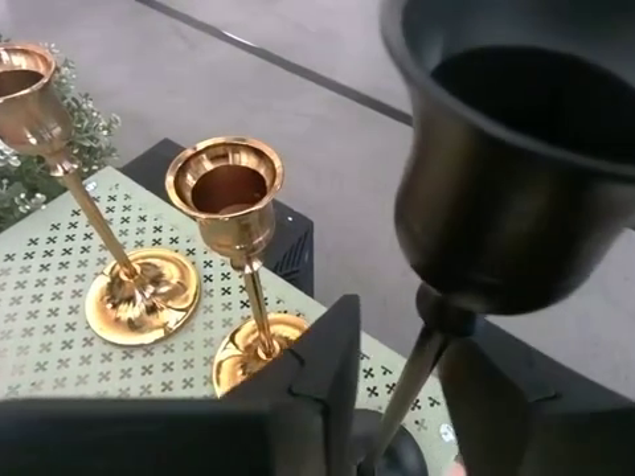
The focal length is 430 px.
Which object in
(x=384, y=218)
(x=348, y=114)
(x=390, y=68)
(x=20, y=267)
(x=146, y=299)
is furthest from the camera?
(x=390, y=68)

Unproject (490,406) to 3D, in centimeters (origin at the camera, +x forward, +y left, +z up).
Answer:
(6.8, -2.8, -2.8)

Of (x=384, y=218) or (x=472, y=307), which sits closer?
(x=472, y=307)

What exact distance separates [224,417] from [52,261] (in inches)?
12.02

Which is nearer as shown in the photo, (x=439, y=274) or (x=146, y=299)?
(x=439, y=274)

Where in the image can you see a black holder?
(554, 119)

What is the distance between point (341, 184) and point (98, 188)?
1268mm

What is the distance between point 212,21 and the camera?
218.2 centimetres

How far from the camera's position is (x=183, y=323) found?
10.41 inches

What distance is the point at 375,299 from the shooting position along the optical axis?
4.215 feet

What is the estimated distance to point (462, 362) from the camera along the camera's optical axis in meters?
0.08

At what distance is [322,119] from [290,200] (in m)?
0.46

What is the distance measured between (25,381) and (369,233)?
48.79 inches

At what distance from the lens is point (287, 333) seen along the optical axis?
0.819 feet

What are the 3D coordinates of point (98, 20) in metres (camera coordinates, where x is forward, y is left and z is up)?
(2.148, 1.038, 1.040)

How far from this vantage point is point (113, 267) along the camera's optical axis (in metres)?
0.28

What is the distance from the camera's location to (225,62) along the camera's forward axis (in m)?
1.99

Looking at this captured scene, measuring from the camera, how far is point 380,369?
0.814ft
